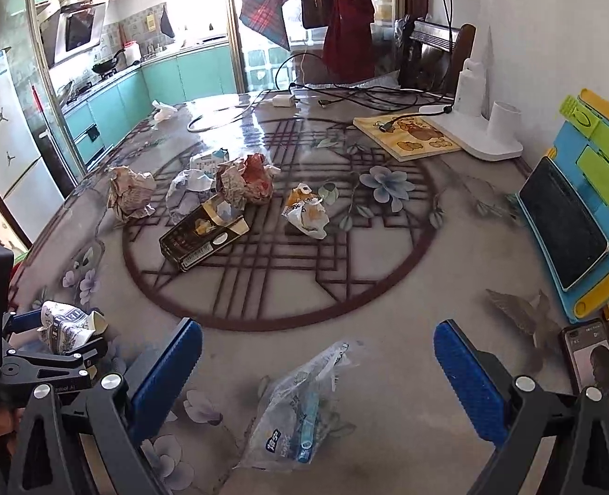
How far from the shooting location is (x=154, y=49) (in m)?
2.29

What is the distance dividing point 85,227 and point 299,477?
44.2cm

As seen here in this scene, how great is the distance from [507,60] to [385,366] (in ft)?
2.01

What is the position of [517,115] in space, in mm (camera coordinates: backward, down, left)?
(-346, -223, -356)

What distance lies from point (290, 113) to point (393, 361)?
19.81 inches

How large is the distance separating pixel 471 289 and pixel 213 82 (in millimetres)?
2822

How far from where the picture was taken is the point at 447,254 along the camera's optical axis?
0.27 meters

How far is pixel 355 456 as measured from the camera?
15.8 cm

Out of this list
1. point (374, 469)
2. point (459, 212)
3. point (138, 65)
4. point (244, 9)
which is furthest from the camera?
point (138, 65)

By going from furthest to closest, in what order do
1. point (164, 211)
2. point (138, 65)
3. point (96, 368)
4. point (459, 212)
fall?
1. point (138, 65)
2. point (164, 211)
3. point (459, 212)
4. point (96, 368)

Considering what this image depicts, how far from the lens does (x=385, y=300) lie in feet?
0.80

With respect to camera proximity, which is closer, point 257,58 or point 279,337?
point 279,337

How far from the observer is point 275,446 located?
14.9 cm

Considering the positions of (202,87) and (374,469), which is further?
(202,87)

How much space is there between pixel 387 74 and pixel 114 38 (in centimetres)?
328.3

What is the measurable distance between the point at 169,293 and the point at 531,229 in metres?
0.43

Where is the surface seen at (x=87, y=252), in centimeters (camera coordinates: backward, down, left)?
(-31.8, 0.9, 30.6)

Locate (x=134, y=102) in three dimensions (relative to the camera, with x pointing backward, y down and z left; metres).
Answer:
(-2.150, -1.376, 1.653)

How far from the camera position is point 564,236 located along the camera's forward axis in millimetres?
210

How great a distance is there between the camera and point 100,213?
37.8cm

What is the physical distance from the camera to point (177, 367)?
3.42 inches

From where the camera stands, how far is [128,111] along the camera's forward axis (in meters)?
2.08

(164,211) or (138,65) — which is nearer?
(164,211)
